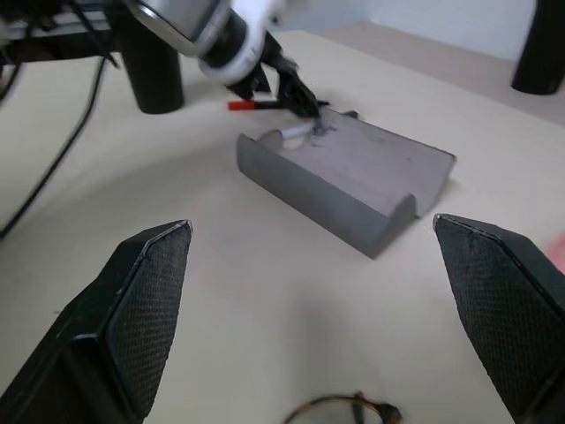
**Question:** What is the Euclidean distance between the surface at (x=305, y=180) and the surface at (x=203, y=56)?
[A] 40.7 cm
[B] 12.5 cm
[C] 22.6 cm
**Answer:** B

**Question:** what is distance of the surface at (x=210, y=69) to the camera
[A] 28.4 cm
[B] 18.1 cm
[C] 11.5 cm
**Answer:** A

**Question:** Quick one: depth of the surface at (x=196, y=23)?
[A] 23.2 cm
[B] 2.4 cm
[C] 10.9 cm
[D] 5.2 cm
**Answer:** A

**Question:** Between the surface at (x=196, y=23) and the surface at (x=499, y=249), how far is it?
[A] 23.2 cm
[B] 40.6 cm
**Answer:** A

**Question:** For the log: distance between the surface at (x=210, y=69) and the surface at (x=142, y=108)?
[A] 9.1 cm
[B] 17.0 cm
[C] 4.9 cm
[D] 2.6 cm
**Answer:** B

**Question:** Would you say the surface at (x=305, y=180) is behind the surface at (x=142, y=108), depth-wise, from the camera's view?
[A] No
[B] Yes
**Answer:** A

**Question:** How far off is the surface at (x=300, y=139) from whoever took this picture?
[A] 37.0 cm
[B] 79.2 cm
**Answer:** A

